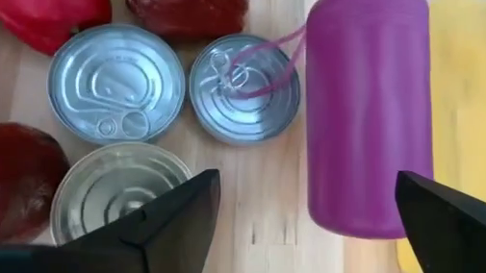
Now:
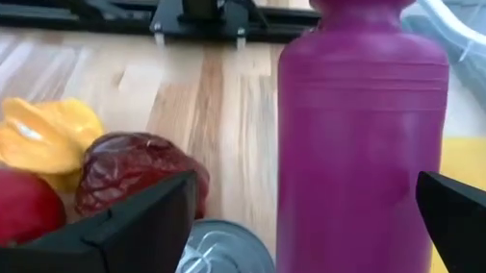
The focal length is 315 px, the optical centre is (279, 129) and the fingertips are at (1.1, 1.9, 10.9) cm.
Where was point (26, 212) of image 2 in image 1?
[85, 2]
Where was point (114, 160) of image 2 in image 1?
out of view
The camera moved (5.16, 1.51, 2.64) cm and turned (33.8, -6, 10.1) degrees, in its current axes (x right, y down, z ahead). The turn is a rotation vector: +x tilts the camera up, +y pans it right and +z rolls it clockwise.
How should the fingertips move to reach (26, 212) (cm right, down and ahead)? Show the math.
Same point in image 1: (85, 2)
Lens distortion: small
Without the rotation = (85, 2) rotated by (-33.8, 6, -10.1) degrees = (131, 226)
Disparity in x = 131 - 26 = 105 px
Pixels from centre = 131 - 279 = -148 px
Depth = (focal length * move right - pixels from centre * move ahead) / disparity = (315 * 5.16 - (-148) * 2.64) / 105 = (1625.4 - (-390.72)) / 105 = 2016.12 / 105 = 19.2 cm
Right of the camera ≈ -15.6 cm
Down from the camera ≈ 5.1 cm
From the fingertips = (right, down, depth) - fingertips = (-15.6, 5.1, 19.2) - (1.1, 1.9, 10.9) = (-16.7, 3.2, 8.3) cm
Between the fingers? no
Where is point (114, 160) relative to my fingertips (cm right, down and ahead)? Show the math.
Same point in image 1: out of view, so can't triangulate
Depth ≈ 19.9 cm
Right of the camera = (x - centre x) * depth / focal length = (114 - 279) * 19.9 / 315 = -10.4 cm
Down from the camera = (y - centre y) * depth / focal length = (160 - 129) * 19.9 / 315 = 2.0 cm
From the fingertips = (right, down, depth) - fingertips = (-10.4, 2.0, 19.9) - (1.1, 1.9, 10.9) = (-11.5, 0.1, 9.0) cm
Between the fingers? no
